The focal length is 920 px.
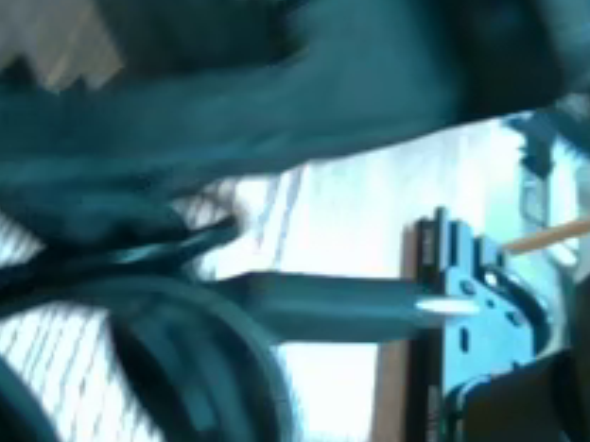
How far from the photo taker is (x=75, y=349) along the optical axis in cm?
35.1

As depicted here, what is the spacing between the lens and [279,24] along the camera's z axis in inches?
4.07

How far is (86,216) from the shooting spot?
0.381 feet

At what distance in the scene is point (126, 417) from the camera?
1.154 feet

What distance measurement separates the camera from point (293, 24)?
0.337 feet

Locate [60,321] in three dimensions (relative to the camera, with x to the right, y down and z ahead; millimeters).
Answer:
(-92, 40, 354)

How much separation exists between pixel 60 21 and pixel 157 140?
16mm

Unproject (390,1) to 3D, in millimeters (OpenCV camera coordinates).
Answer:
(10, -24, 105)

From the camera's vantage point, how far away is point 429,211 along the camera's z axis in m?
0.556

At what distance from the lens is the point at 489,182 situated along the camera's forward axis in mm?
614

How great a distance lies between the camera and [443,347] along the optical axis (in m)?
0.460

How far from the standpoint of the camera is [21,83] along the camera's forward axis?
0.096 meters

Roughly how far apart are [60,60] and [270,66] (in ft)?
0.075

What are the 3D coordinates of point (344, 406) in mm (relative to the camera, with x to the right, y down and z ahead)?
(23, 88, 433)
